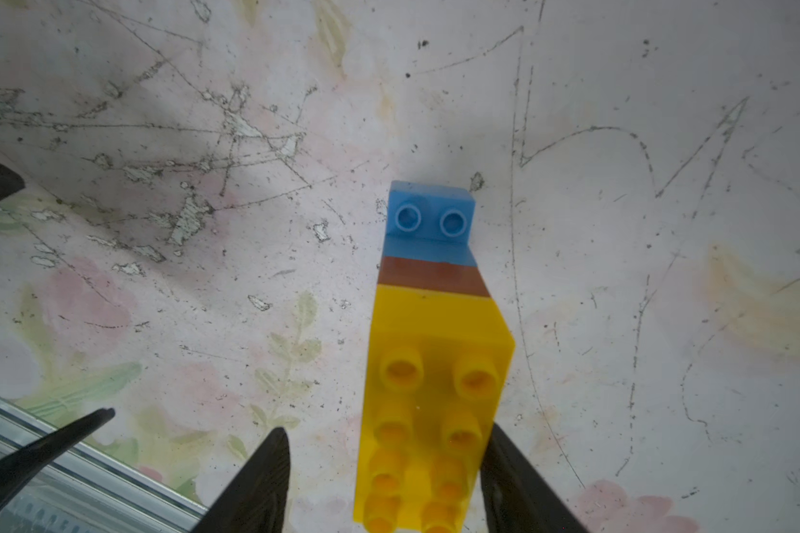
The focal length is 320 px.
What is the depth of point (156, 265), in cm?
20.1
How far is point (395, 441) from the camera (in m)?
0.081
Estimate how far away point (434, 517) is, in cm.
9.0
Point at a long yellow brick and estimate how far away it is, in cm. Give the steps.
Location: (434, 378)
Edges: (419, 530), (448, 292)
Size in the image = sqrt((448 - 419)**2 + (530 - 292)**2) = 240 px
Real size ~ 6.5 cm
Depth = focal length * real size / size in the image = 320 * 6.5 / 240 = 8.7 cm
